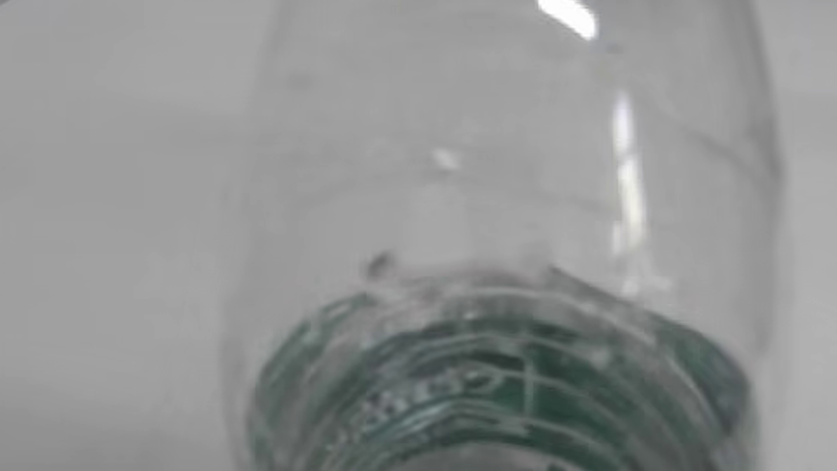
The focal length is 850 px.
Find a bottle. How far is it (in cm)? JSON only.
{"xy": [487, 103], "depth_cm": 36.7}
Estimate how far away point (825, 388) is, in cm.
22.9
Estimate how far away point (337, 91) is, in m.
0.385
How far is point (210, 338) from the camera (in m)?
0.255
